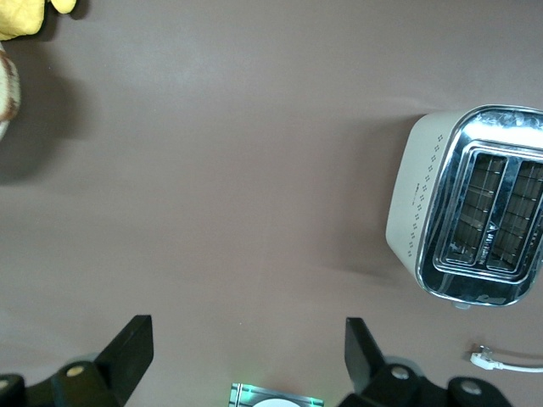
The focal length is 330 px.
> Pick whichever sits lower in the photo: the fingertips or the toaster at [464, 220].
the fingertips
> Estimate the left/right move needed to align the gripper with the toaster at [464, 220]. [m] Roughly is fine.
0.26 m right
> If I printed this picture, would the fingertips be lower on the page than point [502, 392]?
no
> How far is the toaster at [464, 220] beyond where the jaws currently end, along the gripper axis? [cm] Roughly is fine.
26 cm
